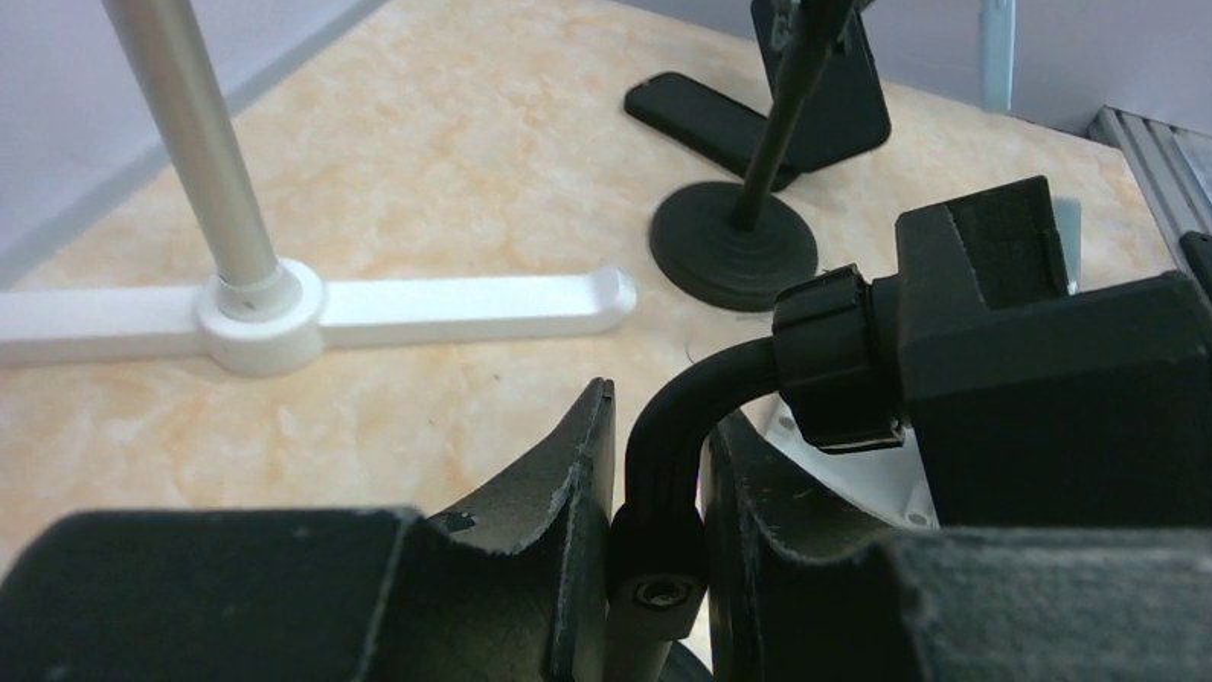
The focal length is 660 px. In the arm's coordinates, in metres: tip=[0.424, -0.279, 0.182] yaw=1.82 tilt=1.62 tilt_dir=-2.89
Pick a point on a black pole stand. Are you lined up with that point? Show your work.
Black pole stand: pixel (734, 246)
Spot straight below the gripper: (614, 636)
Offset right in the image ≈ 0.064 m
Offset up in the image ≈ 0.229 m
Image right, in the arm's axes = (cos(yaw), sin(yaw)) = (cos(1.82), sin(1.82)) = (-0.247, 0.969)
Image up, in the arm's axes = (-sin(yaw), cos(yaw)) = (-0.969, -0.247)
Move = offset right × image right + offset up × image up = 0.064 × (-0.247, 0.969) + 0.229 × (-0.969, -0.247) = (-0.238, 0.005) m
Target = tip + move = (0.424, -0.279) + (-0.238, 0.005) = (0.186, -0.274) m
Distance to move = √((-0.238)² + 0.005²) = 0.238 m
Lined up (within 0.02 m)? 0.238 ≥ 0.02, so no
